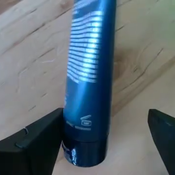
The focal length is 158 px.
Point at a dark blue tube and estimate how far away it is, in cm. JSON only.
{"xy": [90, 73], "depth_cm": 8.5}
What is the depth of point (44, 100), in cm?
10.1
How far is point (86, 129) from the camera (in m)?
0.088
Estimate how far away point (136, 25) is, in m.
0.106
